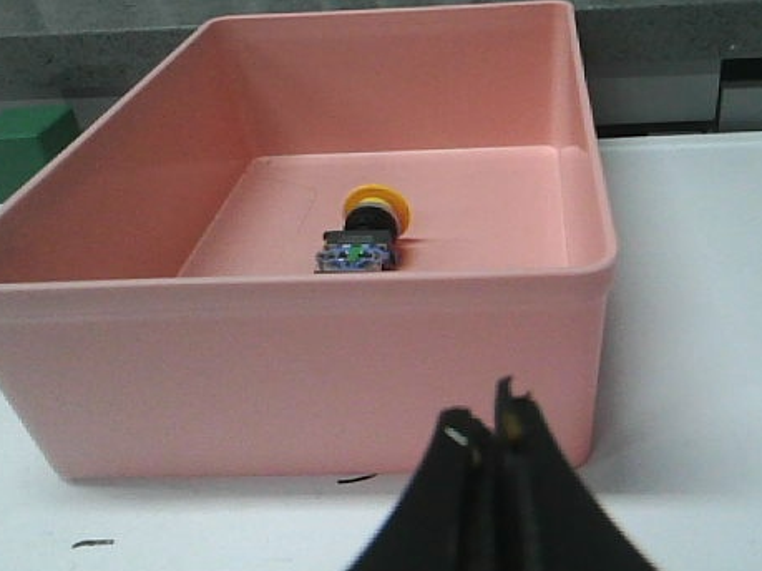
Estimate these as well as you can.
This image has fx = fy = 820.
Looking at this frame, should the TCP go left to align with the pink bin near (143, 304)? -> yes
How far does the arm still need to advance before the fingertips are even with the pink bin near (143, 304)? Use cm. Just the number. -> 15.5
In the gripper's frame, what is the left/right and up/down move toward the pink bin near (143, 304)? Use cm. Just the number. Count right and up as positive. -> (-11.7, -4.6)
